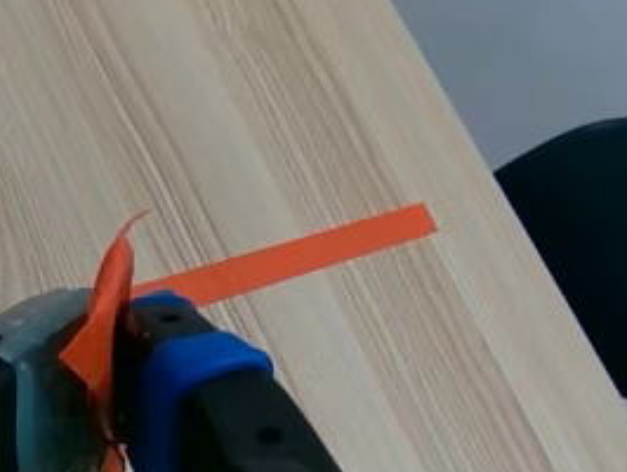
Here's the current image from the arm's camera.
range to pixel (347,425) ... 46.8 cm
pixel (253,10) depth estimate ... 57.0 cm
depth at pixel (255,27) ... 56.5 cm
